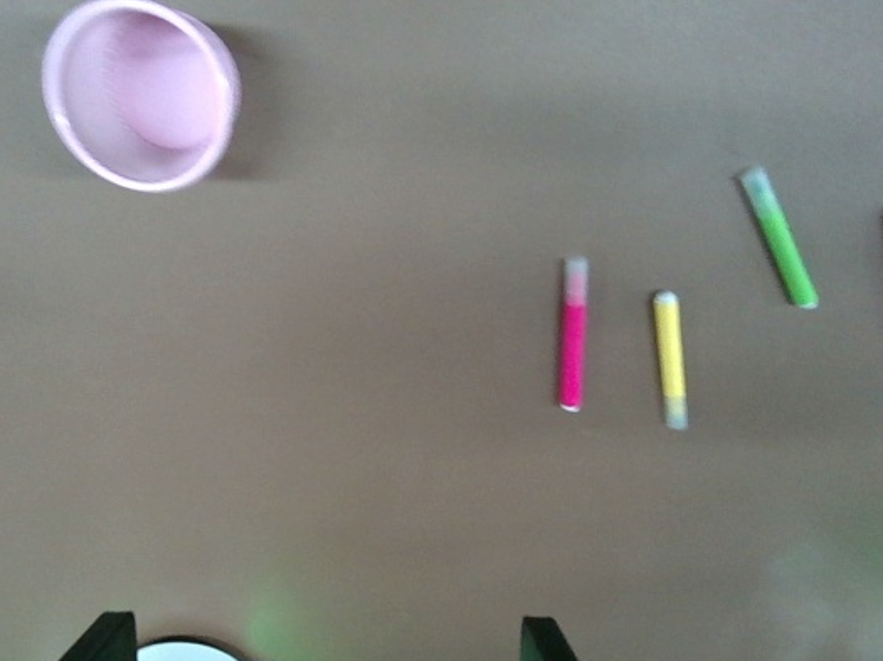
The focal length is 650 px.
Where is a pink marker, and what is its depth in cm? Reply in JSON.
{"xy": [576, 268], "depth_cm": 49.3}
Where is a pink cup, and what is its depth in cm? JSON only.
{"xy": [142, 86], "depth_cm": 40.5}
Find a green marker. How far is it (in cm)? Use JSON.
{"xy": [756, 182], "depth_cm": 47.0}
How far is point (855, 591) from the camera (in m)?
0.72
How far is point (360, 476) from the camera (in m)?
0.58
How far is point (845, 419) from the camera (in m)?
0.60
